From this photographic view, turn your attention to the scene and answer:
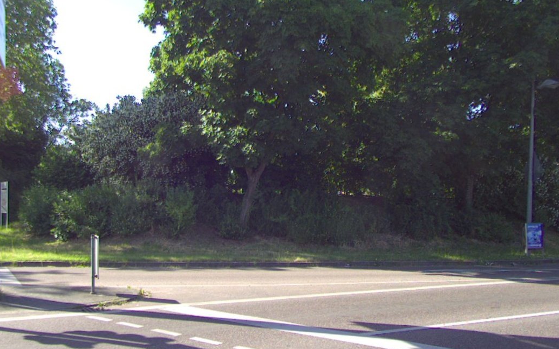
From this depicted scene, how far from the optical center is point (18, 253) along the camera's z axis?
15067 mm

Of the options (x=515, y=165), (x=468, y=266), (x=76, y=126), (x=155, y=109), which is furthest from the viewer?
(x=515, y=165)

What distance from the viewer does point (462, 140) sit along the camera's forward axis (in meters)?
21.5

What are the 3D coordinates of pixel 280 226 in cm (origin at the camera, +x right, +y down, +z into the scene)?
(1, 180, 1928)

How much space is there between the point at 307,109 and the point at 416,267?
5.75m

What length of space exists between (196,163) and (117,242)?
15.3 feet

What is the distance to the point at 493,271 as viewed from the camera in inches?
595

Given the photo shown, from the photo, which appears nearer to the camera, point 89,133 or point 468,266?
point 468,266

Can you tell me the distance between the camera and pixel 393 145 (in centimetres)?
1949

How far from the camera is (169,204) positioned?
18.3 meters

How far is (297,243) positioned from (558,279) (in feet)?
25.7

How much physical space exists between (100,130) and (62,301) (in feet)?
48.4

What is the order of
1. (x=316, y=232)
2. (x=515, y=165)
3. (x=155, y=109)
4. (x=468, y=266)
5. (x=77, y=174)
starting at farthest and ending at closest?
(x=515, y=165)
(x=77, y=174)
(x=155, y=109)
(x=316, y=232)
(x=468, y=266)

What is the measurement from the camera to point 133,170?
22.0 m

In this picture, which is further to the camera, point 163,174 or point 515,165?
point 515,165

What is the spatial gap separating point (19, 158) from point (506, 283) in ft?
94.0

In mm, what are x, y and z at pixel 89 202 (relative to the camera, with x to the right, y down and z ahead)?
(-7012, 970, 19026)

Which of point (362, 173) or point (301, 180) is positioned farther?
point (362, 173)

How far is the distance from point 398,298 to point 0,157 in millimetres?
30426

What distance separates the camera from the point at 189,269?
560 inches

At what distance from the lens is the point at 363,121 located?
20310 mm

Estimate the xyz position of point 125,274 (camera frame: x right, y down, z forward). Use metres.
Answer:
(-3.76, 2.34, 12.59)

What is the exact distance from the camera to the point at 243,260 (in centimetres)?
1576
